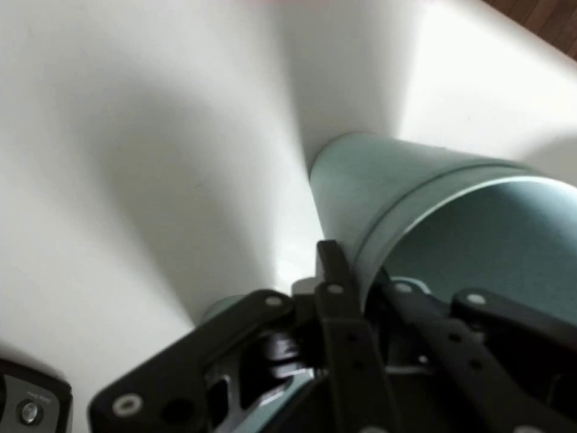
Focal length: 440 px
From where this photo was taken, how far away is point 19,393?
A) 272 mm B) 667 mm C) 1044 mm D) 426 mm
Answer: A
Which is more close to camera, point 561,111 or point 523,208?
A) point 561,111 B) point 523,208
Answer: B
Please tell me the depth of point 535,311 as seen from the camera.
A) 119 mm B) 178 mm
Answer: A
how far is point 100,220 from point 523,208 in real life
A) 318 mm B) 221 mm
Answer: B
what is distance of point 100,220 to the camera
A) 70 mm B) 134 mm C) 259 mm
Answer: C
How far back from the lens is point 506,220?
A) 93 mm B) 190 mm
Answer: B
